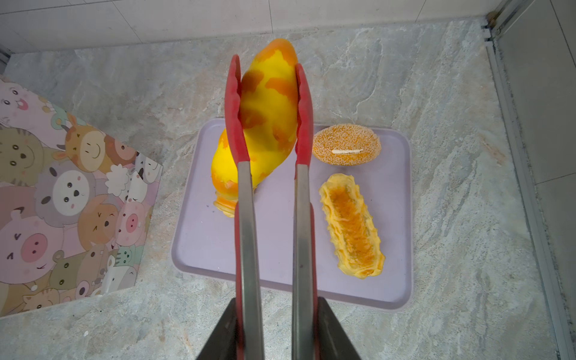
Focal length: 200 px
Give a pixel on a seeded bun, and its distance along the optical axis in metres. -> column 346, row 147, 0.31m
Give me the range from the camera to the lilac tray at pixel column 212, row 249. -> Roughly 0.34m.
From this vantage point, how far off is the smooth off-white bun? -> I don't see the smooth off-white bun anywhere in the frame.
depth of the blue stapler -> I can't answer that: there isn't a blue stapler in the photo.
